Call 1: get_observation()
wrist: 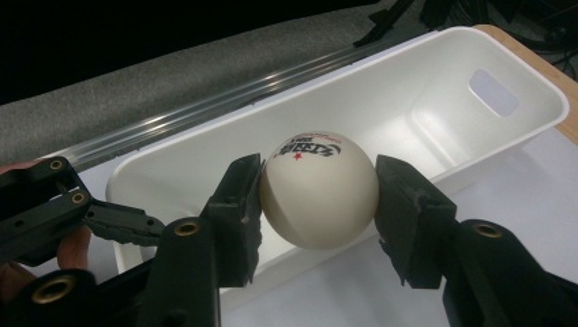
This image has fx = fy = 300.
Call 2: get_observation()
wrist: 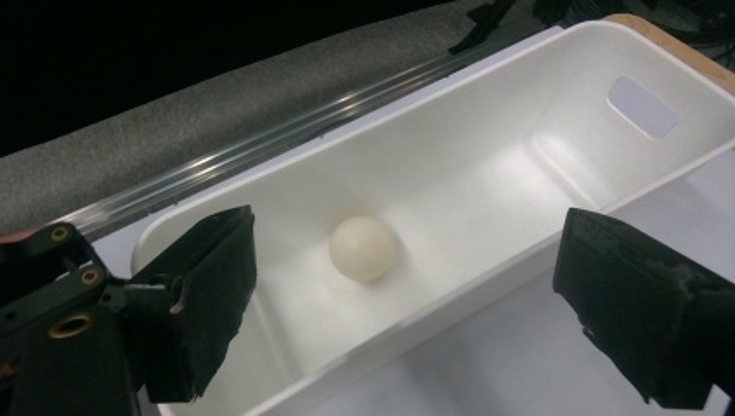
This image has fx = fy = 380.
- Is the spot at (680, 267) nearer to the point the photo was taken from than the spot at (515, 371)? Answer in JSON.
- {"estimate": true}
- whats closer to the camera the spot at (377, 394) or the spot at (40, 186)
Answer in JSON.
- {"estimate": "spot at (377, 394)"}
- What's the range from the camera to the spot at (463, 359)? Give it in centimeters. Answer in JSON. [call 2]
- {"estimate_cm": 22.0}
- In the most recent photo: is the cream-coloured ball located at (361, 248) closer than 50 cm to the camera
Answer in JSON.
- {"estimate": true}
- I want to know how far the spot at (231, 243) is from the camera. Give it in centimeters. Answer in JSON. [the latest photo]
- {"estimate_cm": 7.7}
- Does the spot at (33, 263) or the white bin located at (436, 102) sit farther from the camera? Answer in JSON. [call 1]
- {"estimate": "white bin located at (436, 102)"}
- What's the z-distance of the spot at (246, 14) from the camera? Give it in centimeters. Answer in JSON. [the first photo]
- {"estimate_cm": 124.5}
